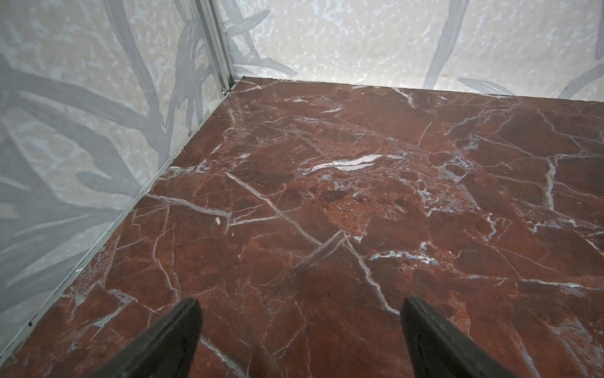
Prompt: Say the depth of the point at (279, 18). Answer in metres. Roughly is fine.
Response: approx. 0.36 metres

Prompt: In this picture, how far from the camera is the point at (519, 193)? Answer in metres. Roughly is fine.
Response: approx. 0.22 metres

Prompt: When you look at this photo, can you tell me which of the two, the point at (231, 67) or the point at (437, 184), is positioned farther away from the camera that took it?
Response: the point at (231, 67)

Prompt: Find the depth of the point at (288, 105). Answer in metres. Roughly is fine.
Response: approx. 0.34 metres

